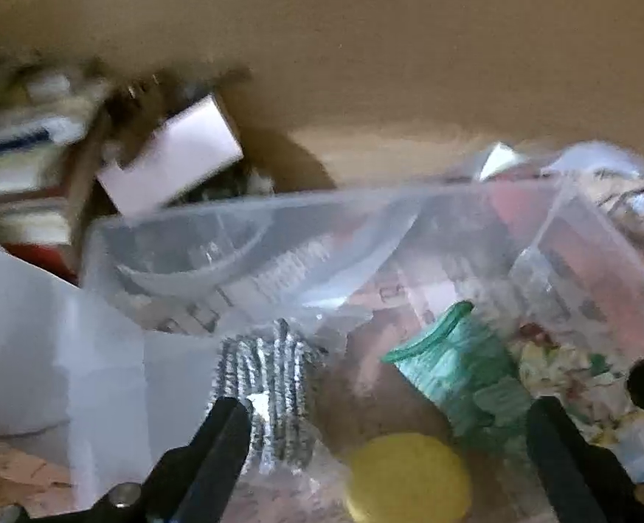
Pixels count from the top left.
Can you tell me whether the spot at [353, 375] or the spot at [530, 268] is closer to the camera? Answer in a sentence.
The spot at [353, 375] is closer to the camera.
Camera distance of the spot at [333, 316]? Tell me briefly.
Approximately 0.250 m.
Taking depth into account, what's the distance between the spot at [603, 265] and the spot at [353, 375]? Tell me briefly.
Best guess: 0.150 m.
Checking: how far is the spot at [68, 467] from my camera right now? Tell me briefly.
0.150 m, roughly.
